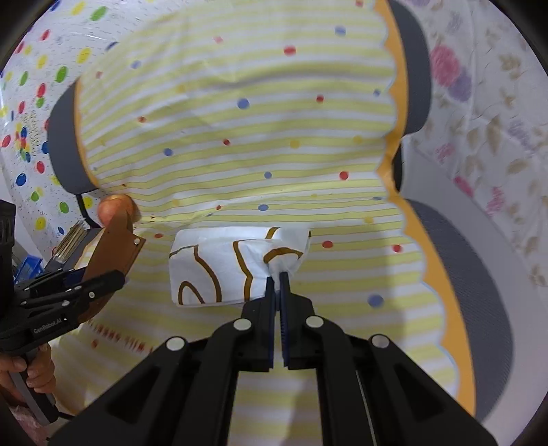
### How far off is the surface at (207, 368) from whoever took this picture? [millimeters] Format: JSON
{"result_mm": 53}

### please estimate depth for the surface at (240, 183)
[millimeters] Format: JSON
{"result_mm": 328}

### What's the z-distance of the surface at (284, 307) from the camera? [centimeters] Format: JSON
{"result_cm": 9.2}

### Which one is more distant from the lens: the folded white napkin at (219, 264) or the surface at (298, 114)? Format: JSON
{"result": "surface at (298, 114)"}

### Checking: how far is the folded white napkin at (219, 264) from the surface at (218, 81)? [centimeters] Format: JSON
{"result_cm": 23.5}

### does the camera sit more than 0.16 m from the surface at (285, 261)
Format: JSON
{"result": false}

